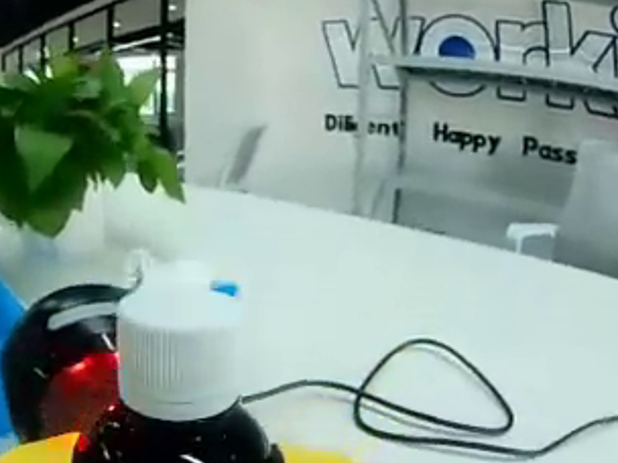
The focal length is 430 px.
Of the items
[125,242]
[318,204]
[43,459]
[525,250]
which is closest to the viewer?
[43,459]

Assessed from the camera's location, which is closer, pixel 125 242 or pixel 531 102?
pixel 125 242

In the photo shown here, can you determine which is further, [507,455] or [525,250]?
[525,250]

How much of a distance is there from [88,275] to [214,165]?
2664 millimetres

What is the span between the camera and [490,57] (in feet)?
6.814

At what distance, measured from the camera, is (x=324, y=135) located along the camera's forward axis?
2663 mm

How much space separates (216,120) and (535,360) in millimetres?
2908

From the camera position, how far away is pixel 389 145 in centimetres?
245.7

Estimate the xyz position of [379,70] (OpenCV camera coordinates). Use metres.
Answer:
(0.444, -0.920, 2.372)

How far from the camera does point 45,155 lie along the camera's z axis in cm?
39.8

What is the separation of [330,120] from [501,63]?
1199mm

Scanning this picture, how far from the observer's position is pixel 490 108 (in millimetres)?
2138

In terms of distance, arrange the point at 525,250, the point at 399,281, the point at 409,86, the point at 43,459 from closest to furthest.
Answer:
1. the point at 43,459
2. the point at 399,281
3. the point at 525,250
4. the point at 409,86

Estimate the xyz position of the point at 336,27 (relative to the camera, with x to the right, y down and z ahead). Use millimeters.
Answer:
(226, -1234, 2443)

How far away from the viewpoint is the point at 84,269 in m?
0.524

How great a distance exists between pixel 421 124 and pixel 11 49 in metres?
5.969

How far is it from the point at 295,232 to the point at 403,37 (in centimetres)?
190.9

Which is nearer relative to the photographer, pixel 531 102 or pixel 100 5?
pixel 531 102

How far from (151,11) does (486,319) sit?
4.390 meters

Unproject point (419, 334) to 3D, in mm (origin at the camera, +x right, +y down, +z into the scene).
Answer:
(121, 106, 440)

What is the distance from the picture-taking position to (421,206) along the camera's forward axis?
2.378 metres

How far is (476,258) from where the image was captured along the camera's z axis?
0.701 metres

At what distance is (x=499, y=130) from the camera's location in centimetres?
214.6
